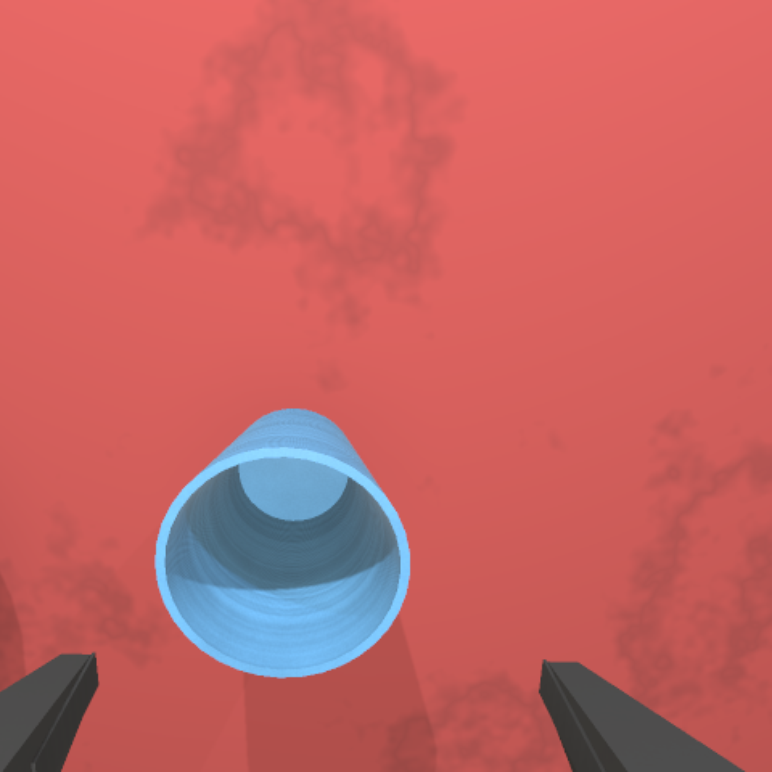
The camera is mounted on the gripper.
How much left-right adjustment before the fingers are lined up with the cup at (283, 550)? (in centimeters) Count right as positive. -1.5
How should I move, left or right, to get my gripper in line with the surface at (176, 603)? left
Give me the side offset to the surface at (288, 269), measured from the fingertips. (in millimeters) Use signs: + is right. -13
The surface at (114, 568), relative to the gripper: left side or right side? left
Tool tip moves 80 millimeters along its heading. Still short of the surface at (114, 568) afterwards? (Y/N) Y.
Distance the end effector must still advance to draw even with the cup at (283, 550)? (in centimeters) 12.2
